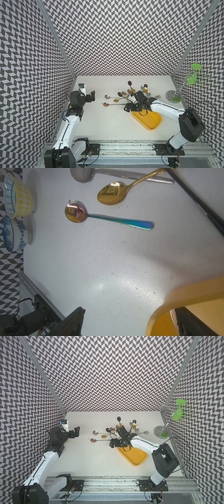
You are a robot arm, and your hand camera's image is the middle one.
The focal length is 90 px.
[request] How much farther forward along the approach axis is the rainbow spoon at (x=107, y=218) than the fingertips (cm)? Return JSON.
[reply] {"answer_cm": 13.3}
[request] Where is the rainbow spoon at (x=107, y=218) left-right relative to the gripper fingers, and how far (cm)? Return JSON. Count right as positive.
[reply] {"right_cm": -3.4}
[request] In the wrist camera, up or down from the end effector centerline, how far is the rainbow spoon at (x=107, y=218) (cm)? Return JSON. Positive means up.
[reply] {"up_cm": 6.6}
